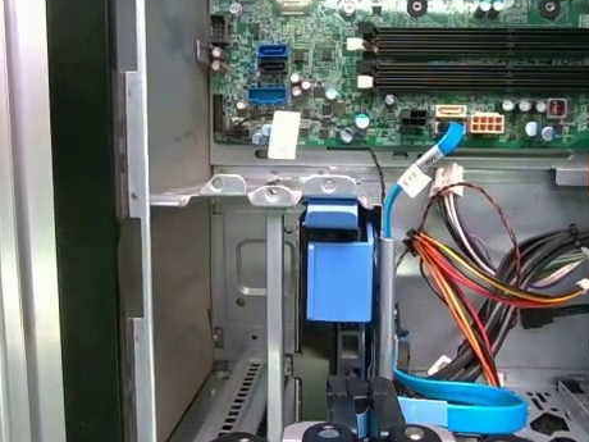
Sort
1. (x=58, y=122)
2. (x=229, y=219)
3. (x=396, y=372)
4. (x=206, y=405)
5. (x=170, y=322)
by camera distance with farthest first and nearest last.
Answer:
1. (x=229, y=219)
2. (x=206, y=405)
3. (x=170, y=322)
4. (x=396, y=372)
5. (x=58, y=122)

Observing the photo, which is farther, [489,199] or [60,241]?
[489,199]

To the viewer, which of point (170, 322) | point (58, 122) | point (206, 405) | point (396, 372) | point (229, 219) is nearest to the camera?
point (58, 122)

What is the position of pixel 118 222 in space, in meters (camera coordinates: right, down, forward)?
(-0.053, 0.000, 0.155)

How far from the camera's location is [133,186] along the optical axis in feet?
0.51

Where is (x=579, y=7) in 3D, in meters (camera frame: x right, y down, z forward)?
(0.159, -0.120, 0.268)

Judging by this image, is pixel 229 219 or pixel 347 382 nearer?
pixel 347 382

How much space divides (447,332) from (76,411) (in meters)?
0.23

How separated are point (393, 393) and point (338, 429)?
0.04m

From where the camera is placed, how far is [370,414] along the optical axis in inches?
5.69

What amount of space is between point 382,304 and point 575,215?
0.618ft

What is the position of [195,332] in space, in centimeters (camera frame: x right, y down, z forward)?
(-5.4, 6.1, 28.4)

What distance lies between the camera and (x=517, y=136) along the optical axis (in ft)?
0.92

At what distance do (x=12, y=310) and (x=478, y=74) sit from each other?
33.5cm

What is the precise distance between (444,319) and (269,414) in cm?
17.4

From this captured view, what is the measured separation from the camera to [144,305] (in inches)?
6.40

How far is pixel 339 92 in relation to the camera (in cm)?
28.9

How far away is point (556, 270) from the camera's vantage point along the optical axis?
281 mm

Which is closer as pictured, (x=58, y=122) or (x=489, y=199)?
(x=58, y=122)

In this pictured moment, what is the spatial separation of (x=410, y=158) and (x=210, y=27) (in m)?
0.14

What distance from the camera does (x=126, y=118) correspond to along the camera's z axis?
15.4 centimetres

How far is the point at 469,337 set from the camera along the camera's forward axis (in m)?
0.24

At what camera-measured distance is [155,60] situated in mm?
227
